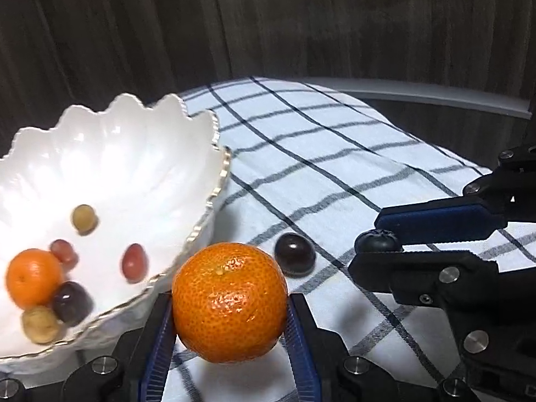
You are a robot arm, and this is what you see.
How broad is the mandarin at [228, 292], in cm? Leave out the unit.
3.9
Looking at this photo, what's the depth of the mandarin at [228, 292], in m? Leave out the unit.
0.104
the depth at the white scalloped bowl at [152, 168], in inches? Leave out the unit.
12.3
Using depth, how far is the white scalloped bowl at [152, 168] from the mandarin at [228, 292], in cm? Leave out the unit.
23.0
